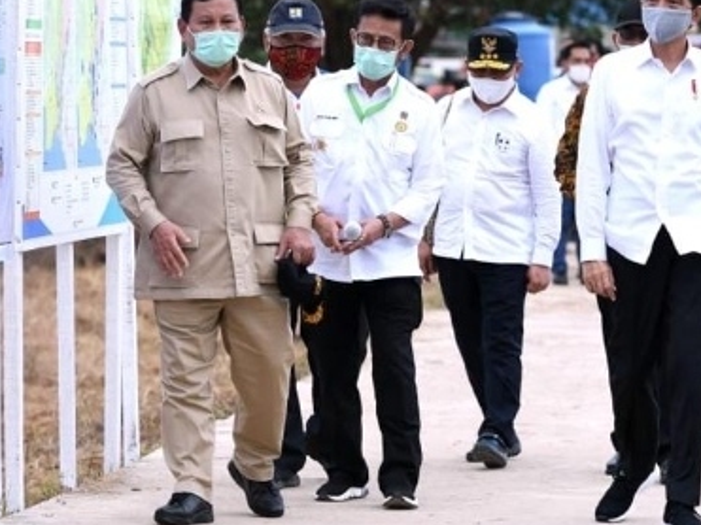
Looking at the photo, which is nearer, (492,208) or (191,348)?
(191,348)

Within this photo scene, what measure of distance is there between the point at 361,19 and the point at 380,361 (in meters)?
1.27

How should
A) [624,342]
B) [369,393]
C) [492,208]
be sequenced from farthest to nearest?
[369,393], [492,208], [624,342]

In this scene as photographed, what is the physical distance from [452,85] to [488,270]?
16.3 m

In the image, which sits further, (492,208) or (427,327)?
(427,327)

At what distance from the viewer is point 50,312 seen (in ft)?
58.3

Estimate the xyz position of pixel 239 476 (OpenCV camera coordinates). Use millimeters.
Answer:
(-401, 771, 9180)

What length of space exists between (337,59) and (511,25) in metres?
2.10

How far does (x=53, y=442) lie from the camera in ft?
41.5

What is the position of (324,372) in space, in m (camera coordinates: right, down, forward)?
(-0.10, 0.42, 9.60)

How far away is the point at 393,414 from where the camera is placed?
9.29 meters

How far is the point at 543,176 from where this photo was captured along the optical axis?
428 inches

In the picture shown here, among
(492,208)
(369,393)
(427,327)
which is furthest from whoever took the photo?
(427,327)

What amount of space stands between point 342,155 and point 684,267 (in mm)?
1554

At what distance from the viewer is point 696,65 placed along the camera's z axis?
28.3 feet

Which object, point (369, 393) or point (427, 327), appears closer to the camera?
point (369, 393)

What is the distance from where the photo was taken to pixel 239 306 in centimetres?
888

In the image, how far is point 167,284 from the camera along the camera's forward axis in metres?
8.74

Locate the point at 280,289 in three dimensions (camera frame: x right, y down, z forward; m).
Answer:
(-0.24, 0.10, 8.87)

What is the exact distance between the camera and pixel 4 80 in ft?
29.8

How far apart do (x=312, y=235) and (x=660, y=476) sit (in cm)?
183

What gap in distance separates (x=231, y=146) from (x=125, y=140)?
14.4 inches

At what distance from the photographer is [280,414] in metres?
9.01
